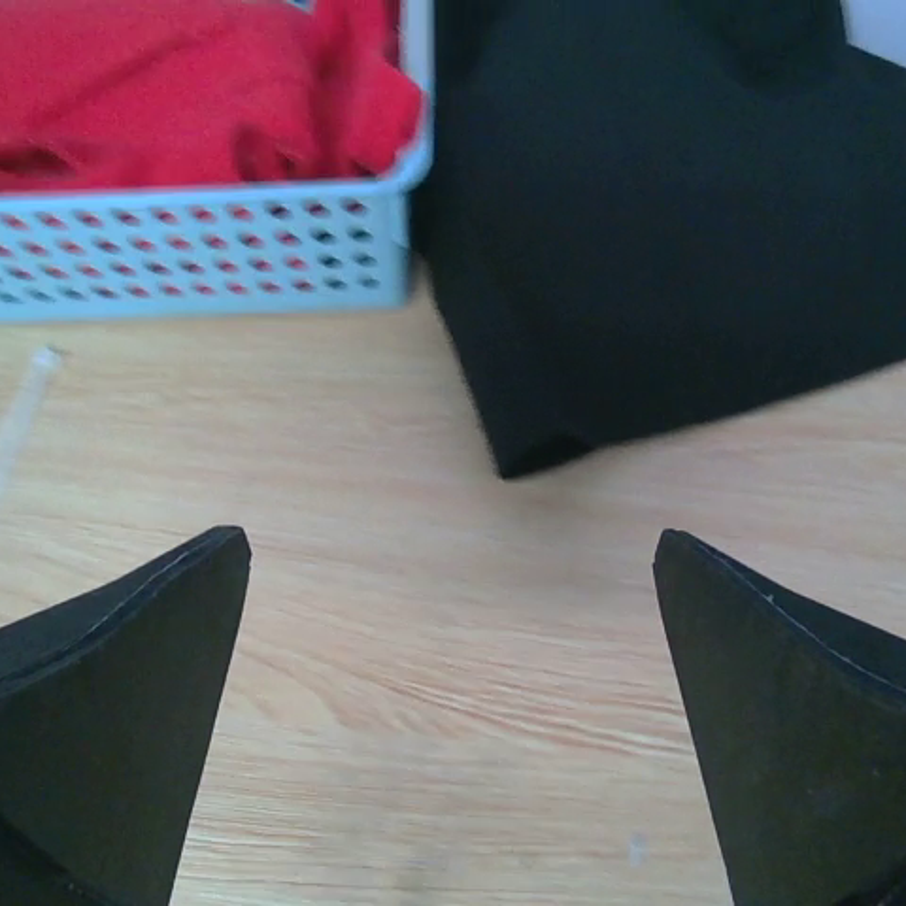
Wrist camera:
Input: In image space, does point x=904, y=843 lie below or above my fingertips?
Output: below
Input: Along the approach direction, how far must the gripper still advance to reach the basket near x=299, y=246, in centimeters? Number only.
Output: 17.6
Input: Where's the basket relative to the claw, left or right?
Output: left
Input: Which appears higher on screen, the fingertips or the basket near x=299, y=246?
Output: the basket near x=299, y=246
